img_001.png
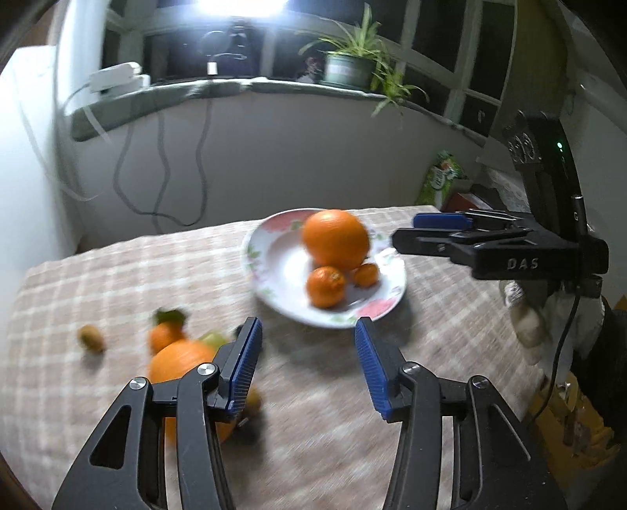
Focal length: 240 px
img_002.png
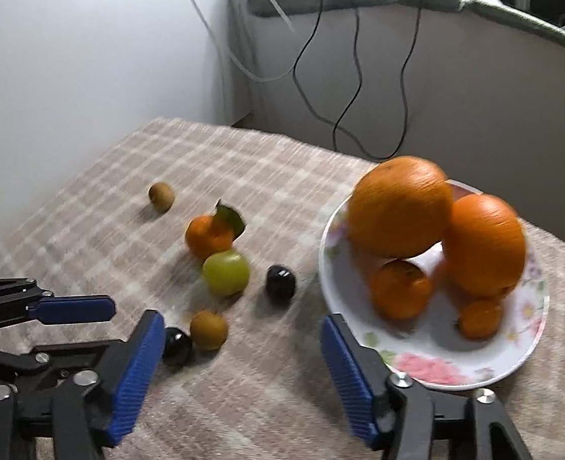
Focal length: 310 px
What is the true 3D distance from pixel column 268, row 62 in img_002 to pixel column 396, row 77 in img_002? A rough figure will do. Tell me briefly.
Somewhere around 28 cm.
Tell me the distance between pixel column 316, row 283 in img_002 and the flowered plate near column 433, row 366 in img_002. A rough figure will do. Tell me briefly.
Around 11 cm.
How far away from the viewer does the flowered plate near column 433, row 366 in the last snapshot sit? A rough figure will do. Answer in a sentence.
It's 15 cm away.
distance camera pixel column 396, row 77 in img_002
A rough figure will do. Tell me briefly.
48 cm.
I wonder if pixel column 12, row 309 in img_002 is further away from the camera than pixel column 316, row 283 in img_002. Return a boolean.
False
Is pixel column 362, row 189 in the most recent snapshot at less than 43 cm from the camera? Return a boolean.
True
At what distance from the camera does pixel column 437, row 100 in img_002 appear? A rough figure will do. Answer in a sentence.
It's 47 cm away.
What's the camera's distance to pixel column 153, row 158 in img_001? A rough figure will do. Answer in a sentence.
Its depth is about 41 cm.
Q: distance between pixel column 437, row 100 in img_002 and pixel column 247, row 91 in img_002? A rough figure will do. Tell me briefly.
About 43 cm, straight-line.
